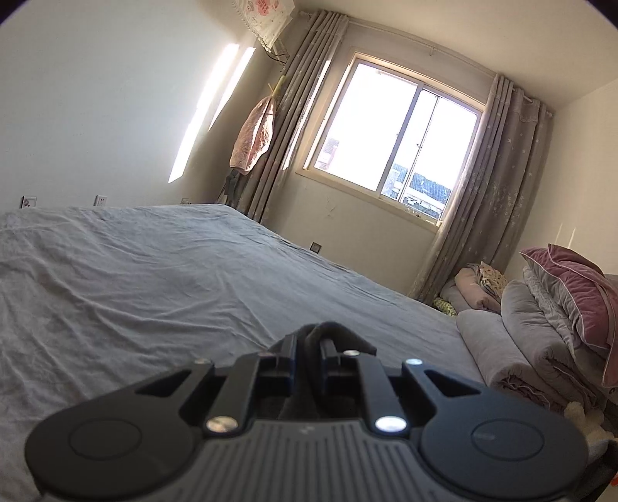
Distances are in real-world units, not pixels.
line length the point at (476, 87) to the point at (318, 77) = 1.5 metres
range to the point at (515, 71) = 1.6 metres
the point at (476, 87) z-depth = 2.0 metres
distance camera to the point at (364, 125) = 2.4 metres
